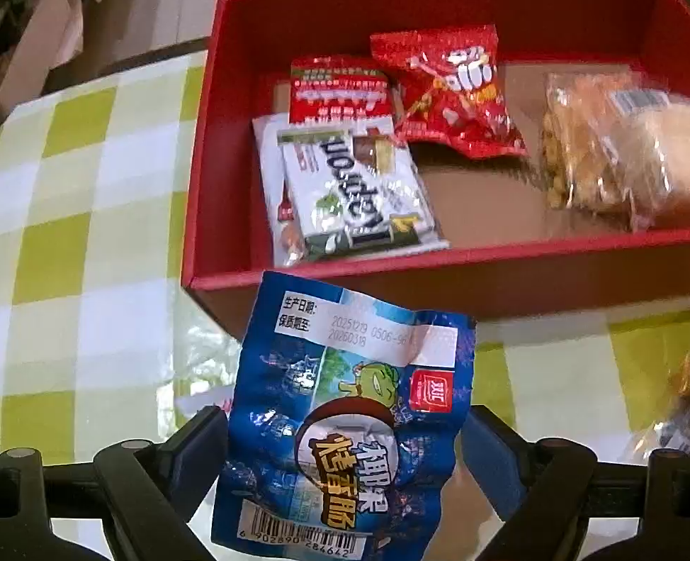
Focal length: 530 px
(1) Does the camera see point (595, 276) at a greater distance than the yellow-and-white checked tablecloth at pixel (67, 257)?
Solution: no
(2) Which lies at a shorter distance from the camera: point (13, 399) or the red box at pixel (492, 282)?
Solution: the red box at pixel (492, 282)
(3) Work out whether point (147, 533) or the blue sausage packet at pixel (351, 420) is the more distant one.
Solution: the blue sausage packet at pixel (351, 420)
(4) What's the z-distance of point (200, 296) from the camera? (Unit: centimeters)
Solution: ~20.0 cm
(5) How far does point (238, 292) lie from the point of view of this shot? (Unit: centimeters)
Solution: ~19.7 cm
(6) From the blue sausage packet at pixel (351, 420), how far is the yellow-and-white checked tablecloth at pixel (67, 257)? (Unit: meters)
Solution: ~0.229 m
